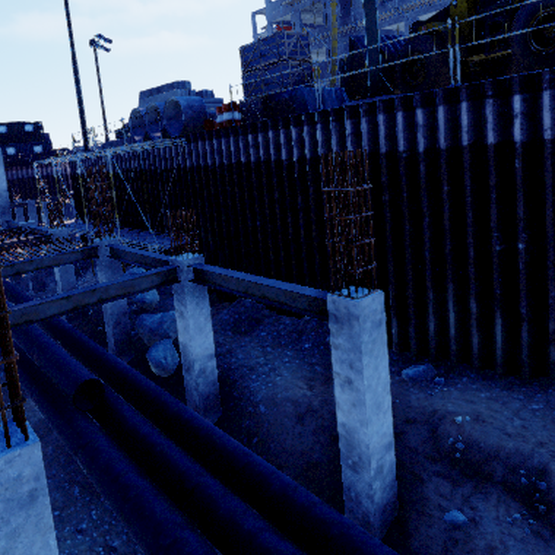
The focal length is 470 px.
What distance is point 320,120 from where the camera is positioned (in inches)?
482

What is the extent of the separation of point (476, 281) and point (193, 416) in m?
6.54

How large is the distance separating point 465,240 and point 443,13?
7.51 meters

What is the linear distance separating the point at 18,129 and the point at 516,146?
5555cm

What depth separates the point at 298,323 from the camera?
14.7m

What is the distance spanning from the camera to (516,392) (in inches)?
386

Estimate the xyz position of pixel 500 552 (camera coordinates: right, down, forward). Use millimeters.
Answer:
(3034, 3718, 7382)

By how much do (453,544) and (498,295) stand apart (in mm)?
4680

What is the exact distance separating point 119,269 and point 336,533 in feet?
34.6

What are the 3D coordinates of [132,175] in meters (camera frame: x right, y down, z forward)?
(-6.96, -4.87, 21.31)

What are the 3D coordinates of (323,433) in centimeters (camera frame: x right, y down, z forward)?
(89, 312, 1039)

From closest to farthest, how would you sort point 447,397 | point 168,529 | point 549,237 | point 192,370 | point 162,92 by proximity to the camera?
point 168,529 < point 549,237 < point 447,397 < point 192,370 < point 162,92

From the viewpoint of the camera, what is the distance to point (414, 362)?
11855 millimetres

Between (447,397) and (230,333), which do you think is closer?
(447,397)

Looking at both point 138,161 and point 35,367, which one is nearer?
point 35,367

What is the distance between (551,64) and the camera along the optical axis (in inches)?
392

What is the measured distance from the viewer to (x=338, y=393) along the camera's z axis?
25.7 ft

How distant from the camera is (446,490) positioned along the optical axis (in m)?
8.47

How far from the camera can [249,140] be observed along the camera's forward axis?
48.5ft

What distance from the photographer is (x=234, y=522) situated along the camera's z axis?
282 inches

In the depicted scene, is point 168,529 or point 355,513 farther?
point 355,513

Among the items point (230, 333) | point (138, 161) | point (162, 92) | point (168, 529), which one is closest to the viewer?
point (168, 529)

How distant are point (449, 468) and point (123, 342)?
408 inches
